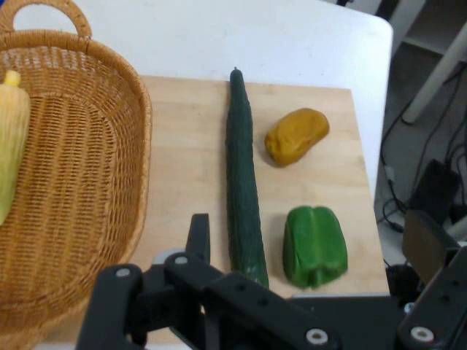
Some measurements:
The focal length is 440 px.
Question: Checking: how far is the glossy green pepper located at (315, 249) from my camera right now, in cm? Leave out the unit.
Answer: 47.1

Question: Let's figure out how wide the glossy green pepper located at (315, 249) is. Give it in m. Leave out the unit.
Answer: 0.068

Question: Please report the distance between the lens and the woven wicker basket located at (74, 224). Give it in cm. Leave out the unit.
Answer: 50.0

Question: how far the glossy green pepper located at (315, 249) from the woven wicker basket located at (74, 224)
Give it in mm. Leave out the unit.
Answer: 270

